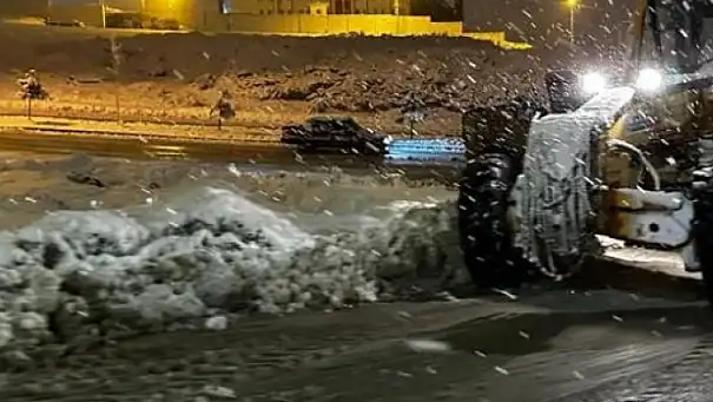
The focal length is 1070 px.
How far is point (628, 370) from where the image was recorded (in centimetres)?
713

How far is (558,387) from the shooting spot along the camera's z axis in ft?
22.1

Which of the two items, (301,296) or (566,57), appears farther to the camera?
(566,57)

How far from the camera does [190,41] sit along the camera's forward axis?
2098 inches

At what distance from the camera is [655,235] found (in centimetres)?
869

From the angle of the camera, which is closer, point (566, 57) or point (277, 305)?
point (277, 305)

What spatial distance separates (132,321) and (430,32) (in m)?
67.5

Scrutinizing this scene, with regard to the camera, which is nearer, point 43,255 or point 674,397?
point 674,397

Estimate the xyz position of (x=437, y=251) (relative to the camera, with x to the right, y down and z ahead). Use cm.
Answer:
(80, 49, 1053)

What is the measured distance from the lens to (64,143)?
25108 mm

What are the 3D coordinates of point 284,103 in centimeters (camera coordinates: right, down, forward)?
(-274, -374, 4073)

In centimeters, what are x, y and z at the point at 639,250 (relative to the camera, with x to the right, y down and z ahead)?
(314, 55, 1187)

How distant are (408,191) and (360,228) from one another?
4179mm

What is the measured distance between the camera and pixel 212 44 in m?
52.8

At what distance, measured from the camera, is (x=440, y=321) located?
8543 millimetres

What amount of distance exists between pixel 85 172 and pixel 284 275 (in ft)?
22.9

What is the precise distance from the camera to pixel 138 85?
44.1 metres

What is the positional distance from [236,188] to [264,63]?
3604 cm

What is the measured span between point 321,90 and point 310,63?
6.78m

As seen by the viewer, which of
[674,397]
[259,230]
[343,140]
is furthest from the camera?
[343,140]

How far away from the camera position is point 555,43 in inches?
2978

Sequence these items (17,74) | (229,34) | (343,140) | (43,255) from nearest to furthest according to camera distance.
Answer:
(43,255) → (343,140) → (17,74) → (229,34)

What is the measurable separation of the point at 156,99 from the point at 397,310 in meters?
33.7
